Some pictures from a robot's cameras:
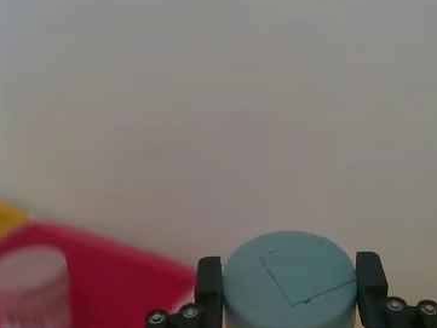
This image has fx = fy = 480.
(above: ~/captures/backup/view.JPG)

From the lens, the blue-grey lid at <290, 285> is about 15.9 cm away.
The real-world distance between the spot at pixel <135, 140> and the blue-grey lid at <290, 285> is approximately 32.4 cm.
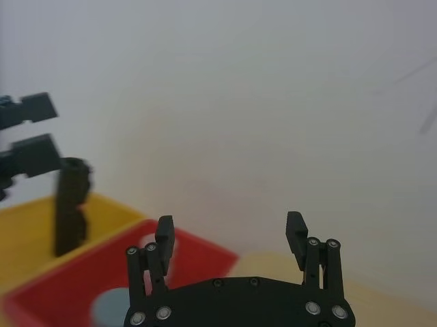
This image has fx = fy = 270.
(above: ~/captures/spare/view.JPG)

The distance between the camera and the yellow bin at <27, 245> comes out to 42.8 cm.
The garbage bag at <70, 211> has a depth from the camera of 40.8 cm.
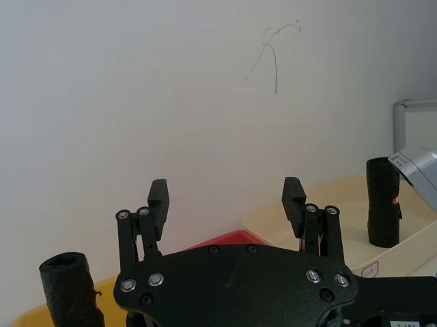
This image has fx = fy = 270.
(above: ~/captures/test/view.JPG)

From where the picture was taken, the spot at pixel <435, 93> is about 89.2 cm away.
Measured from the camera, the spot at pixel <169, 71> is 46.0 cm away.
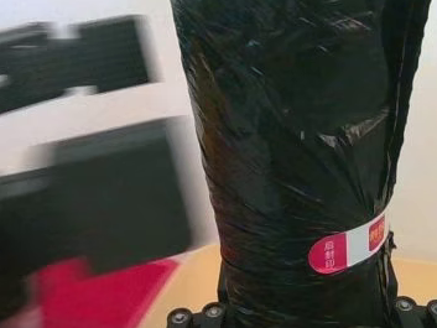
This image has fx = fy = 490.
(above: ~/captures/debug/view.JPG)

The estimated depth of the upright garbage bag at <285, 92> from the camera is 8.9 cm.
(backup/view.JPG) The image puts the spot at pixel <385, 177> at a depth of 35.0 cm.
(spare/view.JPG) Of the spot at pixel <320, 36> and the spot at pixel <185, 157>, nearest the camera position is the spot at pixel <320, 36>.
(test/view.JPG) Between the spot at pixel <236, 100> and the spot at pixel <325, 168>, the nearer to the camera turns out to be the spot at pixel <236, 100>.
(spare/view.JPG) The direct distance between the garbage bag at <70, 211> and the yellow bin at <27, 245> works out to 10.3 cm.
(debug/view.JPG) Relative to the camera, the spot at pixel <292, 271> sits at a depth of 11.4 cm.
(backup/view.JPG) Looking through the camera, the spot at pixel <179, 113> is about 42.2 cm away.
